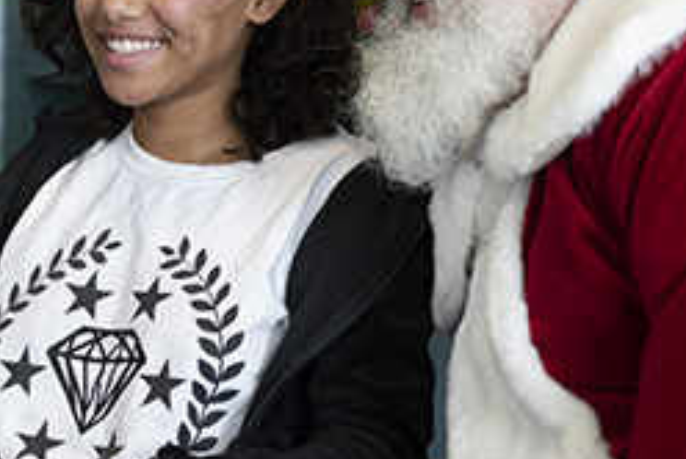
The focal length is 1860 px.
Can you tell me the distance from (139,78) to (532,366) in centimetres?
65

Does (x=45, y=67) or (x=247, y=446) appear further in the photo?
(x=45, y=67)

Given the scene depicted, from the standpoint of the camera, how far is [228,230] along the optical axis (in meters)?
1.97

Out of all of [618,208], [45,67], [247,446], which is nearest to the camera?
[618,208]

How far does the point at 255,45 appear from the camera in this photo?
6.92 ft

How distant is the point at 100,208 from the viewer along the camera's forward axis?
2072mm

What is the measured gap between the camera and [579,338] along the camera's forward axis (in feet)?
5.11

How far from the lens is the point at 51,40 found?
2241 mm

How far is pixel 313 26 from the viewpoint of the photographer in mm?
2092

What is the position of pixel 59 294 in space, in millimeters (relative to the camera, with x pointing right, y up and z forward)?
(-302, -69, 2002)

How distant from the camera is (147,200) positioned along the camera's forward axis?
2.04 metres

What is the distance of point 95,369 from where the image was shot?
194 centimetres

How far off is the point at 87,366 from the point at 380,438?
1.08ft

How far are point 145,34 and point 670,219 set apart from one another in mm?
775

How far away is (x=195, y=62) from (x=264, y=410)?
409mm

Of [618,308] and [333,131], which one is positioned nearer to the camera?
[618,308]

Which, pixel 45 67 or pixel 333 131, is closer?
pixel 333 131

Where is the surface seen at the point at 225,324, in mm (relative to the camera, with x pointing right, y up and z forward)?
(-119, -97, 1908)

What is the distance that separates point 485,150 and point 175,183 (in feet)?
1.58

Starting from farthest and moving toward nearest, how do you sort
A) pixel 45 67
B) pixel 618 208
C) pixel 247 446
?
pixel 45 67
pixel 247 446
pixel 618 208

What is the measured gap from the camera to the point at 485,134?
1.71 m

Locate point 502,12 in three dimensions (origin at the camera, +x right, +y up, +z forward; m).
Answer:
(0.14, 0.19, 1.66)

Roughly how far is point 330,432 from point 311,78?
44cm
